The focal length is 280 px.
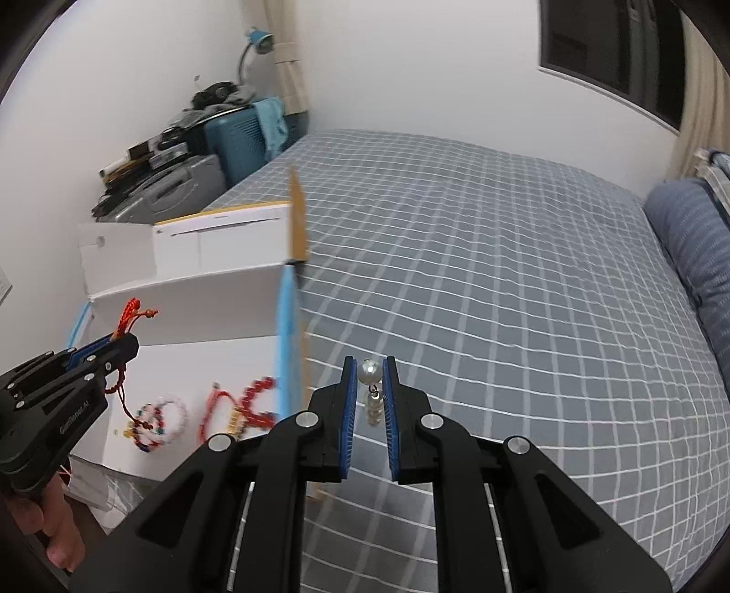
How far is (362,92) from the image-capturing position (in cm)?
93.2

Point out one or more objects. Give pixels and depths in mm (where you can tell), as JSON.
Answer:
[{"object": "pearl earring", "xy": [371, 373], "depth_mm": 116}, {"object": "box", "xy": [215, 292], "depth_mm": 300}, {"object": "blue striped pillow", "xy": [698, 247]}, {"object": "checked grey bed cover", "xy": [502, 274], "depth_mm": 473}]

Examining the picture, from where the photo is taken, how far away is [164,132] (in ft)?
2.195

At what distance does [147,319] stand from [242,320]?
154mm

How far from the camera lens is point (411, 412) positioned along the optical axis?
8.2 cm

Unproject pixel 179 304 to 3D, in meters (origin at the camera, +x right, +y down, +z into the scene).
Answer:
(-0.248, 0.009, 0.300)

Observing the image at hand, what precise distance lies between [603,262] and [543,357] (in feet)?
1.336

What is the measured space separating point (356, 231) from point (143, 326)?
1.458 feet

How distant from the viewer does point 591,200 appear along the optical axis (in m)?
0.689

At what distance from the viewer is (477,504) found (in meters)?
0.044

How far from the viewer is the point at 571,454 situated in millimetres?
226

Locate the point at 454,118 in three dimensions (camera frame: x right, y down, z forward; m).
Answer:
(0.317, -0.690, 0.900)

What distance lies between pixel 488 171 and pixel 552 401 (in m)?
0.770

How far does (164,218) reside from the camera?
631 millimetres

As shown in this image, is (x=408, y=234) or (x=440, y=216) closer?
(x=408, y=234)

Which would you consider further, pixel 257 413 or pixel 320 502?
pixel 257 413

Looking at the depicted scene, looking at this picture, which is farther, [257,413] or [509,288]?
[509,288]

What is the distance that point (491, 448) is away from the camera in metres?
0.066
